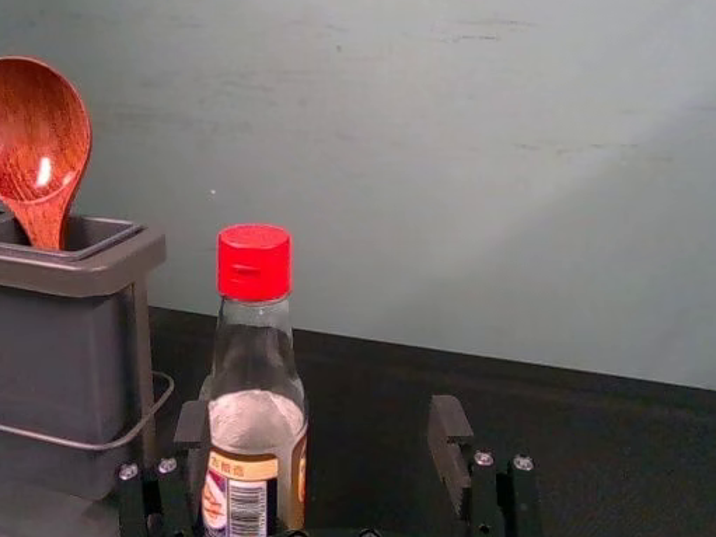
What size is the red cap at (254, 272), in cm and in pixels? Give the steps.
Actual span ≈ 3.0 cm
Endpoints: (254, 225), (254, 300)
Span in pixels = 300 − 225 = 75 px
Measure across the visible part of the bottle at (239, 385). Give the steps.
Actual span ≈ 4.2 cm
Endpoints: (203, 385), (301, 387)
Span in pixels = √((301 − 203)² + (387 − 385)²) = 98 px
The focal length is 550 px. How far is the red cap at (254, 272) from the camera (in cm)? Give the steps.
Distance = focal length × actual span ÷ span in pixels = 550 × 3.0 ÷ 75 = 22.0 cm
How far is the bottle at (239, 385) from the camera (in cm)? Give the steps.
Distance = focal length × actual span ÷ span in pixels = 550 × 4.2 ÷ 98 = 23.6 cm
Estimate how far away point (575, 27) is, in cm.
64.1
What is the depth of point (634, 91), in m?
0.64
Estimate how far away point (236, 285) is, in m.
0.21
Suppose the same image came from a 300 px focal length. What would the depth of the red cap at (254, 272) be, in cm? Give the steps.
Distance = focal length × actual span ÷ span in pixels = 300 × 3.0 ÷ 75 = 12.0 cm
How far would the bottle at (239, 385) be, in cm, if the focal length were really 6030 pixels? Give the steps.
Distance = focal length × actual span ÷ span in pixels = 6030 × 4.2 ÷ 98 = 258.4 cm
